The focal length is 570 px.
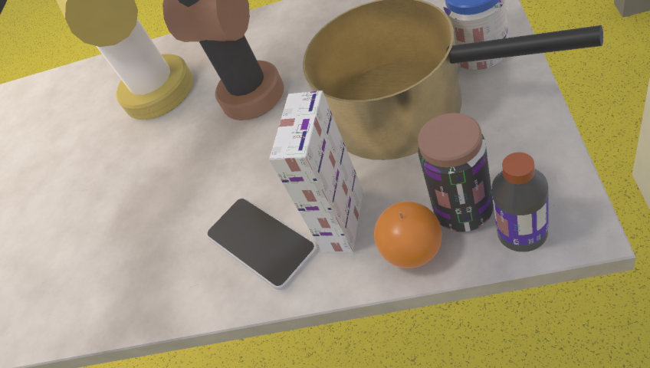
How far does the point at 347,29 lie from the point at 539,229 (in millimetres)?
400

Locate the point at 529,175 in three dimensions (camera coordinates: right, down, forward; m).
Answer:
(0.198, -0.008, 0.555)

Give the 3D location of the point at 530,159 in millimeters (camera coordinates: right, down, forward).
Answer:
(200, -24, 561)

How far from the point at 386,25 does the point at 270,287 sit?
16.15 inches

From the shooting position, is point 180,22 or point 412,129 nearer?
point 412,129

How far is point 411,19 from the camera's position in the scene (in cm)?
81.1

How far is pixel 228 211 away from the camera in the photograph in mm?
792

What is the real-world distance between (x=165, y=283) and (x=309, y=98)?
0.329 meters

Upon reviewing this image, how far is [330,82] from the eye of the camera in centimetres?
85.1

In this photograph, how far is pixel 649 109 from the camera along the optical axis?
134.2cm

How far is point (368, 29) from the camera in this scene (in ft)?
2.752

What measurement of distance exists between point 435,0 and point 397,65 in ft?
0.533

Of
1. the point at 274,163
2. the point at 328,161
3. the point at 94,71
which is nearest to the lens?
the point at 274,163

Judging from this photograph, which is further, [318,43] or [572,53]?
[572,53]

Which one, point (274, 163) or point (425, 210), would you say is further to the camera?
point (425, 210)

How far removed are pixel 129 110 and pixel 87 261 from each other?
0.919ft

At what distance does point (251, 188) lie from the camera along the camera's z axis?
818 millimetres

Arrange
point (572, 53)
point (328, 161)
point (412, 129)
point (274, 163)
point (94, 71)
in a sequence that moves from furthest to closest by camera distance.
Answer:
point (572, 53) → point (94, 71) → point (412, 129) → point (328, 161) → point (274, 163)

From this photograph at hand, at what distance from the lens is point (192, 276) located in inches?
29.66

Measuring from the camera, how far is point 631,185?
1.550 m

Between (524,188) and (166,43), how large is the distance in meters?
0.801

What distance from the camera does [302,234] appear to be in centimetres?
73.2

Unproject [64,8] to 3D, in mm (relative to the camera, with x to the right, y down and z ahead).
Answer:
(-373, -250, 820)
